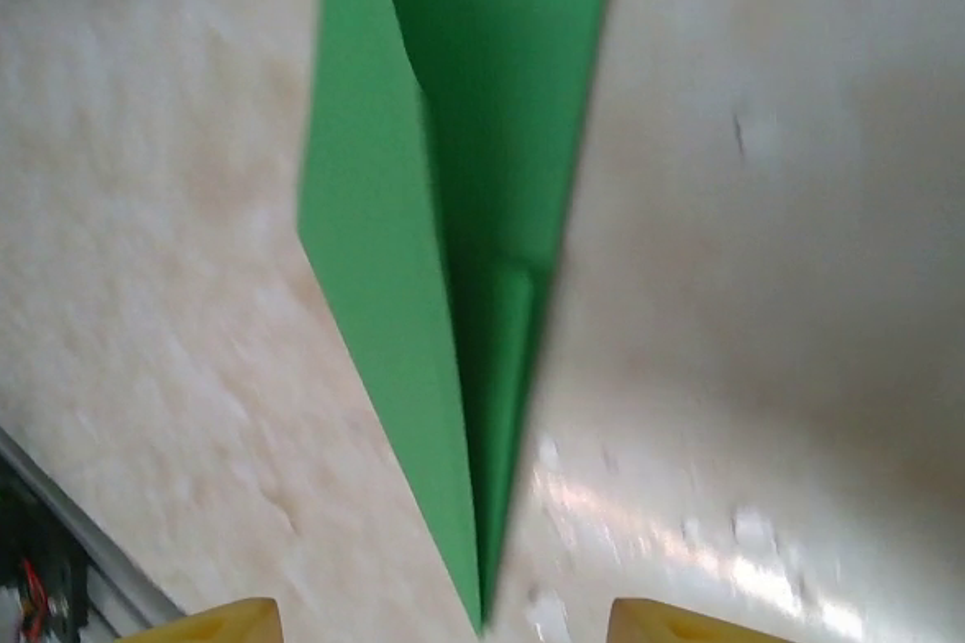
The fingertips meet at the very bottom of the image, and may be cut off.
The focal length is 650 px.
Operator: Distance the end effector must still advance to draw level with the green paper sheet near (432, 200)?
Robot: 10.3 centimeters.
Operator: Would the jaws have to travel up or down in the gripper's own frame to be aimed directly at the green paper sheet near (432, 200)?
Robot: Up.
